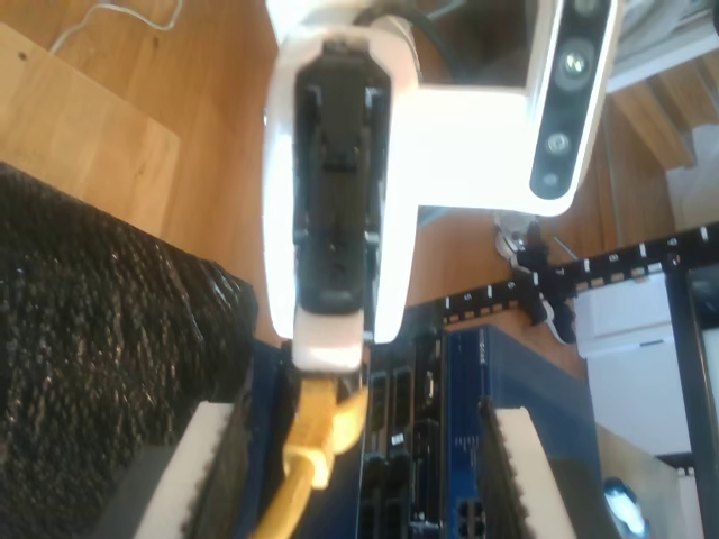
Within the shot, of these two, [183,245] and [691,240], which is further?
[183,245]

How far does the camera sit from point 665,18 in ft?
10.597

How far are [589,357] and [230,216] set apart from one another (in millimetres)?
1974

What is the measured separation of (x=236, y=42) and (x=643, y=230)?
2422mm

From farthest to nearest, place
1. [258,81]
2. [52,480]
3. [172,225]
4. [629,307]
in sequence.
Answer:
[629,307], [258,81], [172,225], [52,480]

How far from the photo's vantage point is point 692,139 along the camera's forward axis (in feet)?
12.506

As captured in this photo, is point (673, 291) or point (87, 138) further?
point (87, 138)

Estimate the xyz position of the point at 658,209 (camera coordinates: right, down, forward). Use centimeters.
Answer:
(163.1, -32.1, 386.6)

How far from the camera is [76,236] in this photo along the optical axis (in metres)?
0.532

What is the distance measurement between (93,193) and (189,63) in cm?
133.5

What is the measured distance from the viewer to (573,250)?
9.484 ft

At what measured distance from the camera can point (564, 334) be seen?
3116 millimetres

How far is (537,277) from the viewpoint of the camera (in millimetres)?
583

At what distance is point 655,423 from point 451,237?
118.1 cm

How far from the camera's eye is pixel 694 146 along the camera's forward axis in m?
3.791

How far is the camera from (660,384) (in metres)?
2.929

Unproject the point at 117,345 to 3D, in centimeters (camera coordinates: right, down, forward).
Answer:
(-19.6, 6.1, 53.8)

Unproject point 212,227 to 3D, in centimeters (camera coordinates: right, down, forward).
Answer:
(-40.9, -10.4, 180.7)

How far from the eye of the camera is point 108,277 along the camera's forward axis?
21.43 inches

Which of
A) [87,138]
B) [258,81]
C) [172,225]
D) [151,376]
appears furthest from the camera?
[258,81]

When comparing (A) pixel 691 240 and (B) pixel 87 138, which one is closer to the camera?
(A) pixel 691 240

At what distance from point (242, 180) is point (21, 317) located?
1.478 m

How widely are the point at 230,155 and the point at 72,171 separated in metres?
1.290
